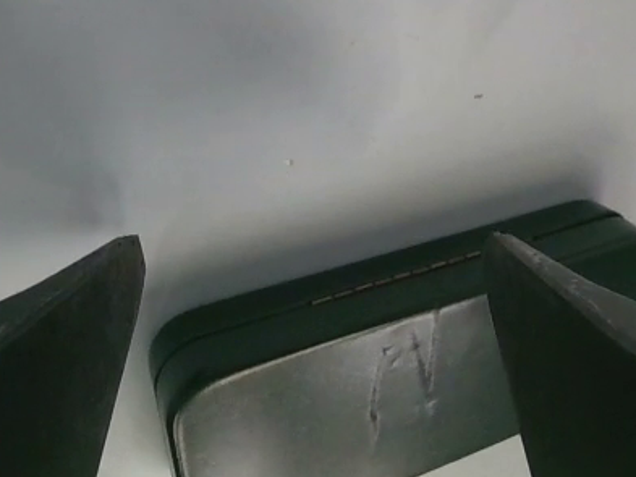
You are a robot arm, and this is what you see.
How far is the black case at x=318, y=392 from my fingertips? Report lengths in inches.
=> 1.9 inches
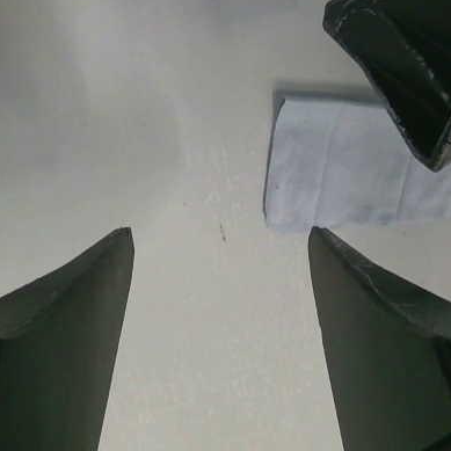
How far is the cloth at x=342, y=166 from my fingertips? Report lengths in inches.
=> 3.9 inches
